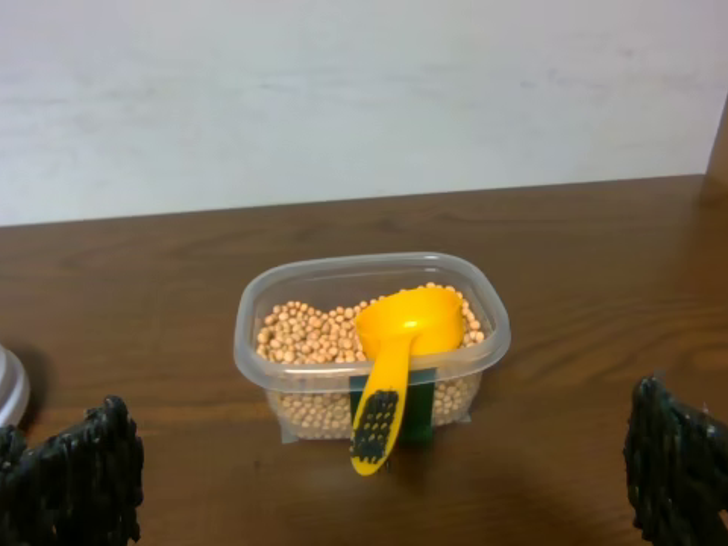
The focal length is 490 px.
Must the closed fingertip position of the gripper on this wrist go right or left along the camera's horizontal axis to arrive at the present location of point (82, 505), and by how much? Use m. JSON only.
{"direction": "left", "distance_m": 0.048}

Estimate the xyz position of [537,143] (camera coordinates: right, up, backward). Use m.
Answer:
(0.221, 0.165, -0.620)

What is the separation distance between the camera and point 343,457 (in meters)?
0.294

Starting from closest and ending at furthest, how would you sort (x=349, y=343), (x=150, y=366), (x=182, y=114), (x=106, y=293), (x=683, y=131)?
1. (x=349, y=343)
2. (x=150, y=366)
3. (x=106, y=293)
4. (x=182, y=114)
5. (x=683, y=131)

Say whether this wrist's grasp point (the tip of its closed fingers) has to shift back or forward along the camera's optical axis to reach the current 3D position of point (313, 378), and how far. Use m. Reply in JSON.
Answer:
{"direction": "forward", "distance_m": 0.156}

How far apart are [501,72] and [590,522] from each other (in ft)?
1.588

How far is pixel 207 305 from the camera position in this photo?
435 millimetres

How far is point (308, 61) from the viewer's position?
536 mm

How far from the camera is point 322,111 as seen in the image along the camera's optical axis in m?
0.565

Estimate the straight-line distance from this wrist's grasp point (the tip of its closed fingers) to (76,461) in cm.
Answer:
5.0

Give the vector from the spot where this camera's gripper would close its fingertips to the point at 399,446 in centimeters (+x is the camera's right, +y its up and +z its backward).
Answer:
(2.1, -7.1, -20.4)

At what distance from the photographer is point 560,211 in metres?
0.580

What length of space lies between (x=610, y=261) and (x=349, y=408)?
1.101ft

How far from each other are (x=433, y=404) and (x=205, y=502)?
13.7 centimetres

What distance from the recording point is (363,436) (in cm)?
20.0

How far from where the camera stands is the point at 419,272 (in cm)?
35.0

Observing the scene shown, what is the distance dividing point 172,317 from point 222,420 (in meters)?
0.136

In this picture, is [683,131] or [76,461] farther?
[683,131]

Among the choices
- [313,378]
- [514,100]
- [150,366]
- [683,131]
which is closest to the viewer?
[313,378]

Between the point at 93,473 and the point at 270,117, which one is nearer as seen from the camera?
the point at 93,473

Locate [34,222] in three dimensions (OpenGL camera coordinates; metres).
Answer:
(-0.393, 0.061, -0.587)

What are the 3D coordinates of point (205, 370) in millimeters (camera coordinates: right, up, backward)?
(-116, -72, -361)

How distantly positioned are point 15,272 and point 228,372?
294mm

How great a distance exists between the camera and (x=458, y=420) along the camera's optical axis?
1.031 ft

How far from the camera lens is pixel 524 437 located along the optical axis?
0.987 ft

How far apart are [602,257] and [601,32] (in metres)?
0.276

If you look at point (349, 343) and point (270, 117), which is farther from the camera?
point (270, 117)
